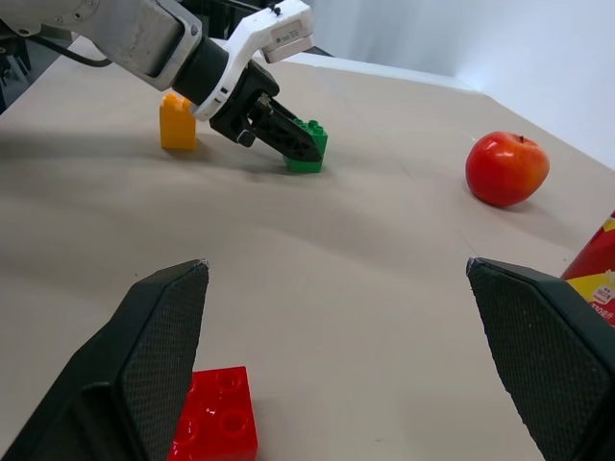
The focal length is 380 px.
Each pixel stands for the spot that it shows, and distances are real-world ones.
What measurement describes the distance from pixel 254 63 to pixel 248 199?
11.6cm

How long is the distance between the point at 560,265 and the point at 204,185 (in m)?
0.30

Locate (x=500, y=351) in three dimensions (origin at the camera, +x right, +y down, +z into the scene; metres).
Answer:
(0.046, 0.028, 0.087)

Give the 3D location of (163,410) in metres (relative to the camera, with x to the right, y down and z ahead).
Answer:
(-0.026, 0.034, 0.071)

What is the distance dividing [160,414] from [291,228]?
0.22 metres

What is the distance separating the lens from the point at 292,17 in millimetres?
295

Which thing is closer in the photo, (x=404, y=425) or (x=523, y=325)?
(x=523, y=325)

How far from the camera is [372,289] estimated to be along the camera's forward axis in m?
0.25

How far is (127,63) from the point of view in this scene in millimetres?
277

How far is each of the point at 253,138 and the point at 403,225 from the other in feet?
0.50

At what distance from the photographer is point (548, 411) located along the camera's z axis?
2.79 inches

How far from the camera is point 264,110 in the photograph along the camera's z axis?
0.32m

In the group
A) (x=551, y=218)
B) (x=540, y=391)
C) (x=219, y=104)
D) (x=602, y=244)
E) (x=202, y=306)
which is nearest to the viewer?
(x=540, y=391)

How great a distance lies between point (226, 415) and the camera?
14.3 centimetres

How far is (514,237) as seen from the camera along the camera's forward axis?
33.6cm

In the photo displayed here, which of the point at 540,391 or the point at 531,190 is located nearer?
the point at 540,391

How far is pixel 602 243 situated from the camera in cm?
24.2

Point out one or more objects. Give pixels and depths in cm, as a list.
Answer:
- orange-yellow studded plastic block (179,121): 33.5 cm
